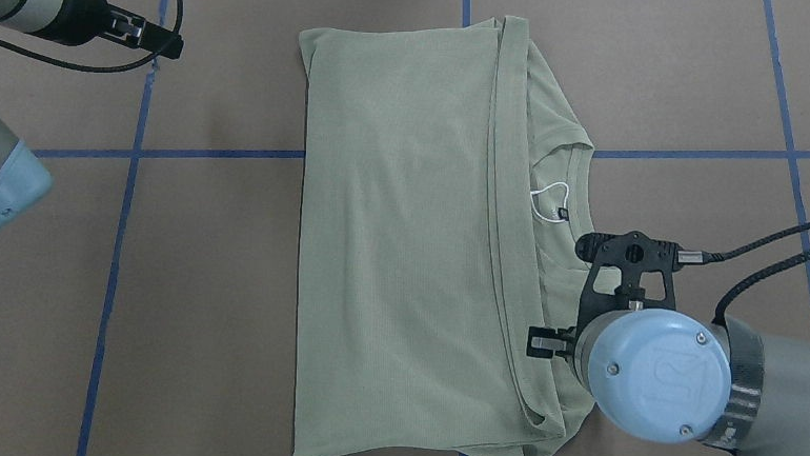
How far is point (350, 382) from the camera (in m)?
0.770
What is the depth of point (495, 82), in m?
0.928
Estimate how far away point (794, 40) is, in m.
0.967
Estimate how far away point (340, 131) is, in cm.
89.4
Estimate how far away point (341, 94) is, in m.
0.904
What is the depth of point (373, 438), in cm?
75.6
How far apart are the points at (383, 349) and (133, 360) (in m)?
0.277
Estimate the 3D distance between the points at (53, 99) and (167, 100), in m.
0.146
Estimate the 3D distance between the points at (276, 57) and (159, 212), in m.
0.245
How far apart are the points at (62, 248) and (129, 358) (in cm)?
16.5
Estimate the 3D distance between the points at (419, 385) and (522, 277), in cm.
16.7
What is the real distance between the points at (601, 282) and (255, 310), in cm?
39.0
